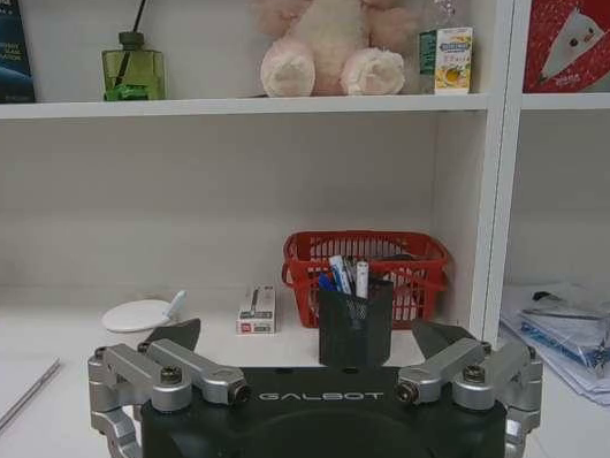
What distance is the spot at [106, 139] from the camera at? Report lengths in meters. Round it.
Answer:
~0.81 meters
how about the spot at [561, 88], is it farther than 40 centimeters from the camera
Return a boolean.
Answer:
True
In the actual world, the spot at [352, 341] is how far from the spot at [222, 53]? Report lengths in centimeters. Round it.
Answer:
~52 centimeters
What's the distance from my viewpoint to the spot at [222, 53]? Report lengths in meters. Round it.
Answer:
~0.77 meters
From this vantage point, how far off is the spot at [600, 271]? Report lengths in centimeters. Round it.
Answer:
~85 centimeters
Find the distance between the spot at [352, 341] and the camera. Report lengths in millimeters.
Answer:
~581 millimeters
